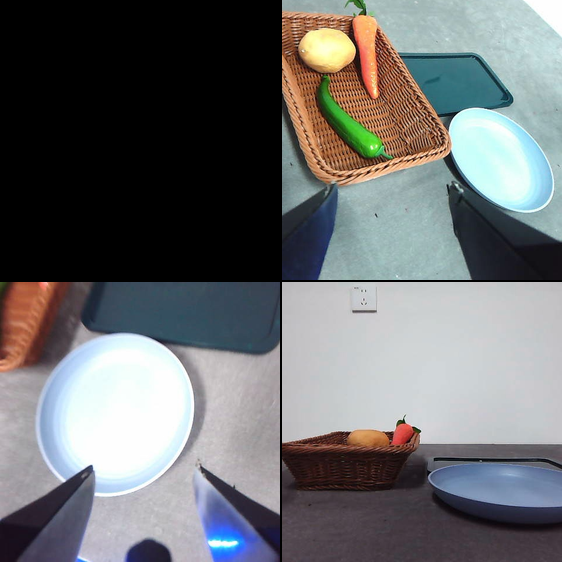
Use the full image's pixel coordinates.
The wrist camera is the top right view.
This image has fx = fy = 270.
Query: Need the left-right offset of the pepper at [347, 124] wrt the fingertips.
1) 61 millimeters left
2) 61 millimeters right
Result: 1)
Query: Distance from the jaw tips to the pepper at [347, 124] along the approach axis?
1) 48 millimeters
2) 105 millimeters
3) 228 millimeters
Result: 3)
